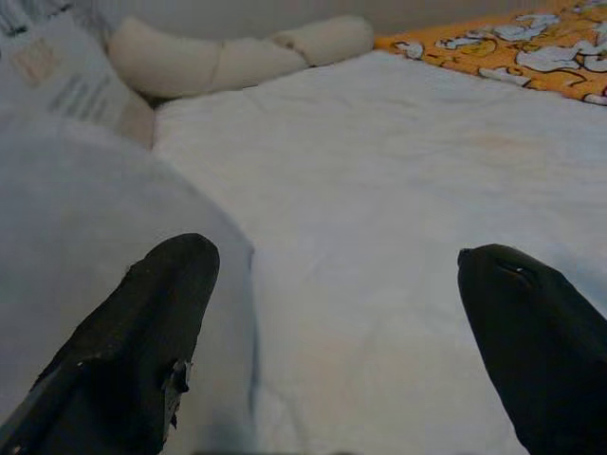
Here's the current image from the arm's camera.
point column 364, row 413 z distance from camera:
10.5 inches
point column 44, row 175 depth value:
8.0 inches
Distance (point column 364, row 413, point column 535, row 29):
46.4 inches
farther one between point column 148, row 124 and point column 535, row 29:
Point column 535, row 29
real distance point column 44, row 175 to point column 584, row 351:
9.4 inches
